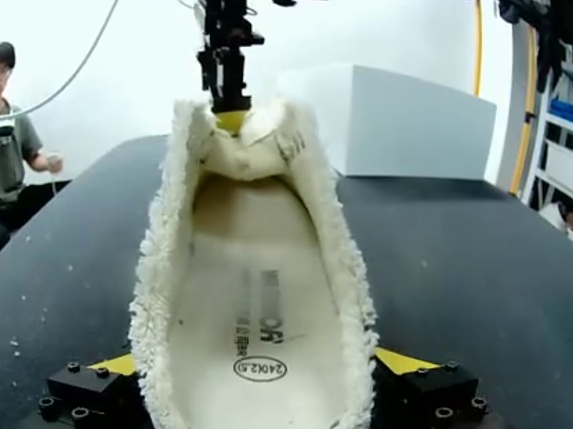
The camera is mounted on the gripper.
Calculate the distance from point <173, 37> to point <336, 173>. I need it in cm.
Answer:
The actual distance between point <173, 37> and point <336, 173> is close to 131.1cm.
Checking: how far is point <443, 287> from my camera right now (cm)?
Answer:
The depth at point <443, 287> is 16.8cm.
How far does point <191, 362> lie from the point of view of this shot (cm)?
Answer:
Seen from the camera, point <191, 362> lies at a depth of 8.1cm.
Along the viewing direction, how far away is point <126, 260> (cm)?
Answer:
Looking through the camera, point <126, 260> is about 17.9cm away.
